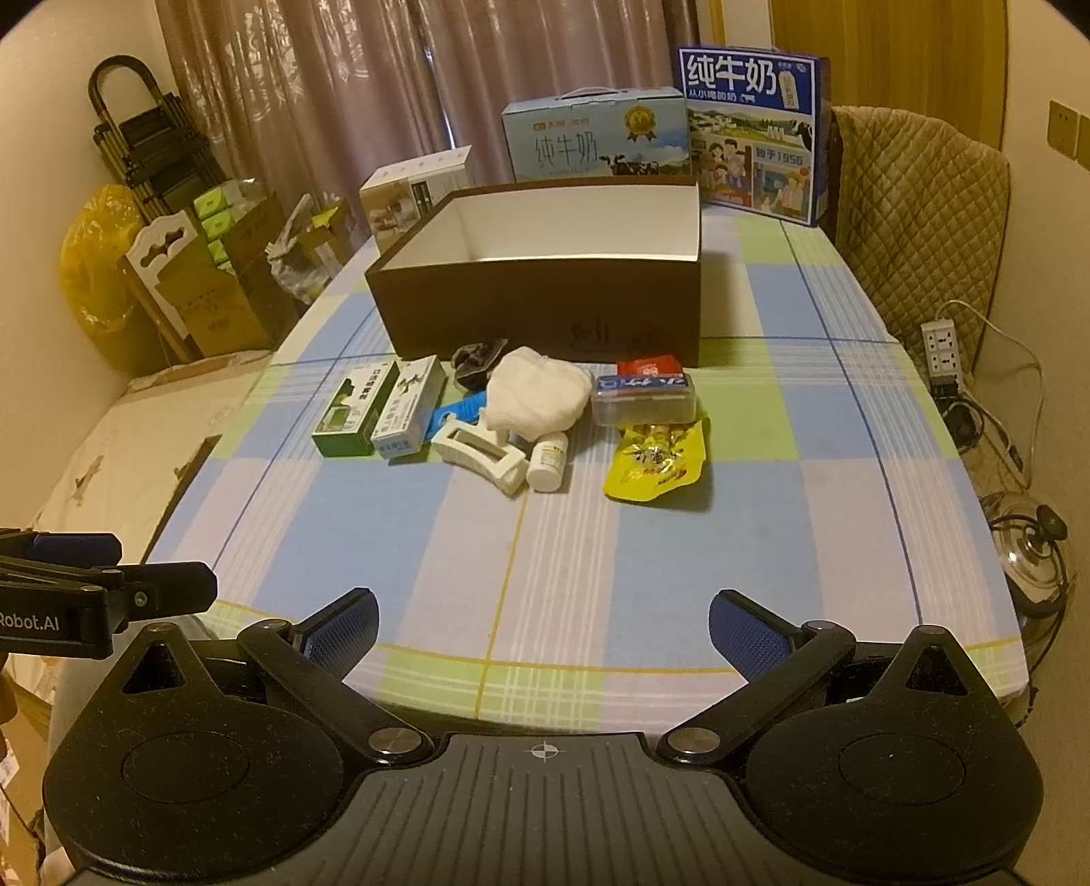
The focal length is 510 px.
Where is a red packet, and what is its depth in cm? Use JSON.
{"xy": [648, 364], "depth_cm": 45.9}
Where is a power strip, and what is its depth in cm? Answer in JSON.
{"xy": [943, 355], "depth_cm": 75.0}
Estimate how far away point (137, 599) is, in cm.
12.5
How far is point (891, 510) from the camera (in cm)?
33.1
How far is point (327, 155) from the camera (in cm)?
150.6
